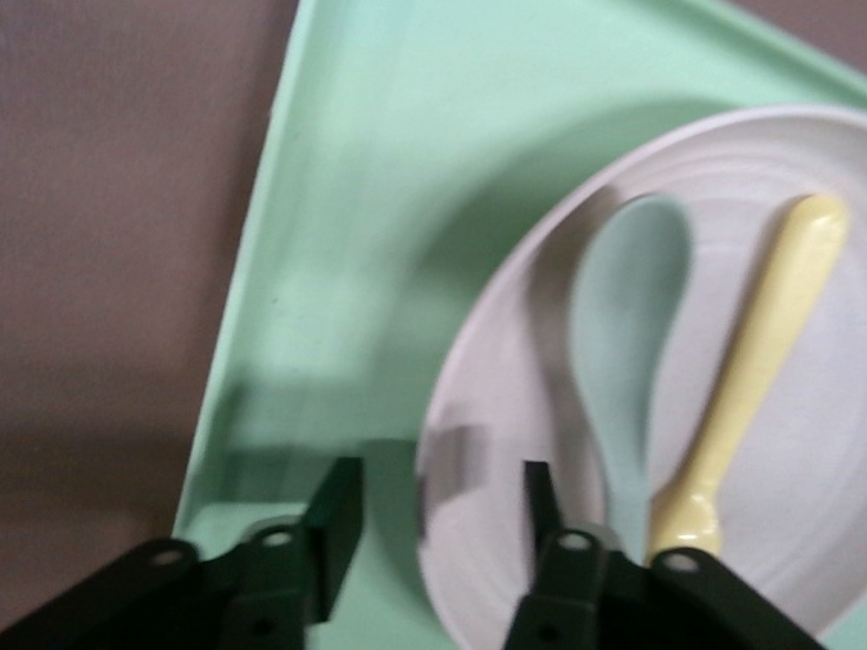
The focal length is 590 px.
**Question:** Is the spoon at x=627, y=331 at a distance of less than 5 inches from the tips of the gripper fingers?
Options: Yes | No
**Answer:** Yes

